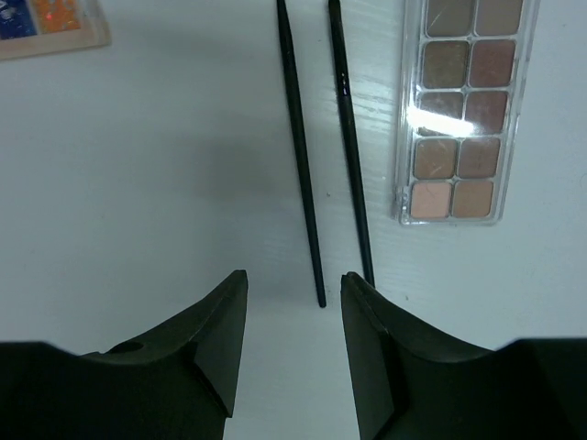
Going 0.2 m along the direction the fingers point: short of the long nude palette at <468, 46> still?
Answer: no
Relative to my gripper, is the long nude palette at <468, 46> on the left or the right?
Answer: right
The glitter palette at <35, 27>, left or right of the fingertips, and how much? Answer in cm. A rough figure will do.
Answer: Roughly 11 cm left.
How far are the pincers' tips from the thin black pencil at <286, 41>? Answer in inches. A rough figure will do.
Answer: Close to 4 in.
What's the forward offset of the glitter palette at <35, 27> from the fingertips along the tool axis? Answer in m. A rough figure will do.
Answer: 0.09 m ahead.
